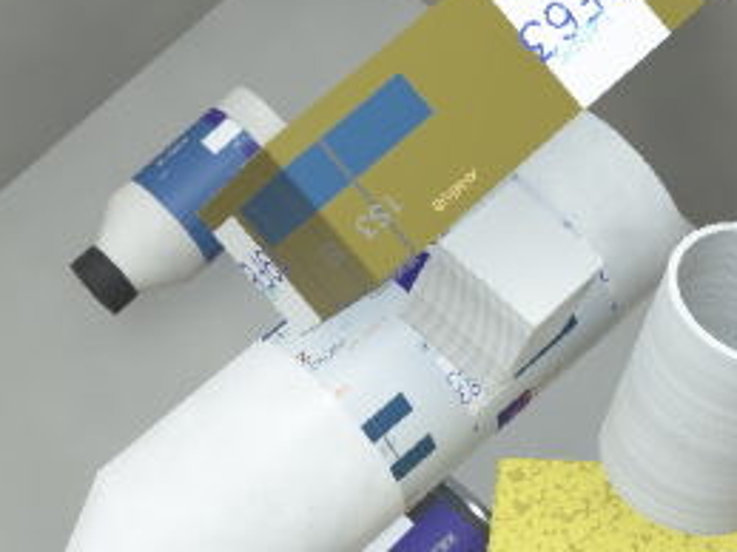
Please verify whether the lens is less than 200 centimetres from the surface at (x=15, y=274).
A) Yes B) No
A) Yes
Camera distance of the box at (x=451, y=106)?
A) 74.8 centimetres B) 40.6 centimetres
A) 74.8 centimetres
how far is the surface at (x=624, y=24) from the box at (x=451, y=106) in real life
A) 3.4 centimetres B) 7.4 centimetres
B) 7.4 centimetres
Which is farther away in this picture, the surface at (x=624, y=24) or the surface at (x=172, y=149)?
A) the surface at (x=172, y=149) B) the surface at (x=624, y=24)
A) the surface at (x=172, y=149)
The surface at (x=237, y=21) nearer to the lens than the surface at (x=303, y=217)?
A) Yes B) No
B) No
What's the z-distance of the surface at (x=473, y=470) from the camera?
A) 67.2 centimetres B) 95.0 centimetres
B) 95.0 centimetres
Let me know whether the surface at (x=92, y=98) is farther from the camera than 50 centimetres.
A) No B) Yes
B) Yes
